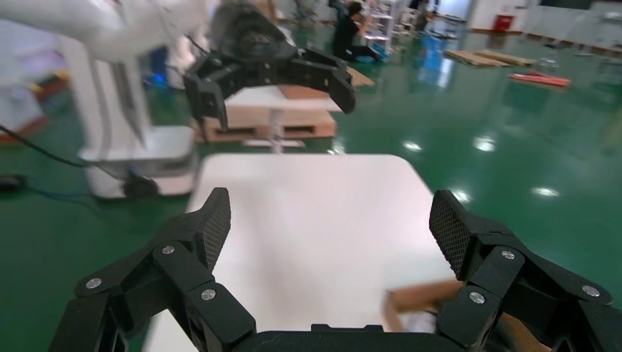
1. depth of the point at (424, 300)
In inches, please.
20.6 in.
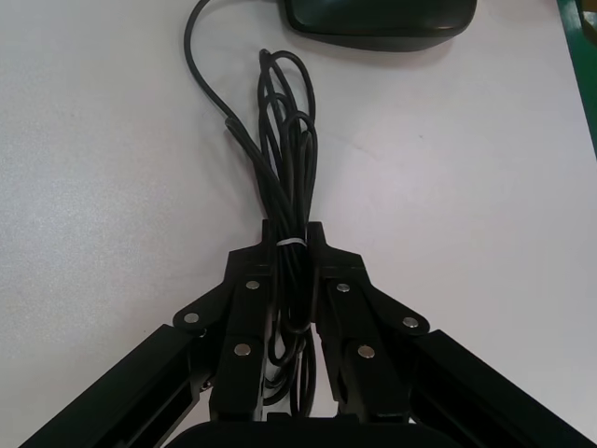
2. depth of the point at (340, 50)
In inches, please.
8.7 in.
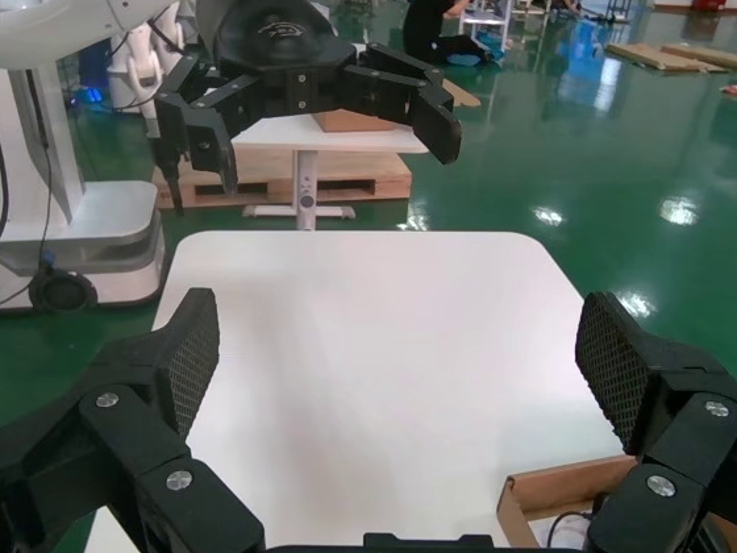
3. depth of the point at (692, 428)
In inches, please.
3.9 in.
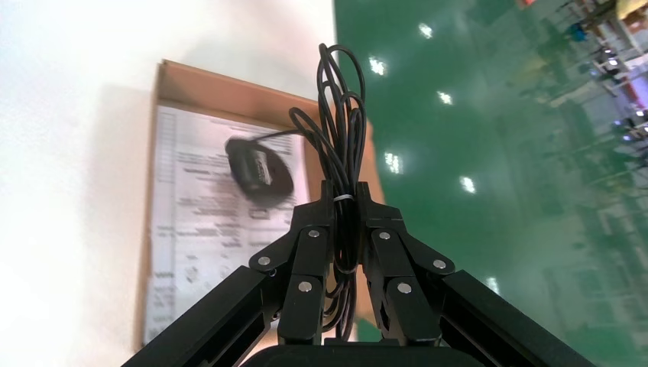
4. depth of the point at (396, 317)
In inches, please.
3.2 in.
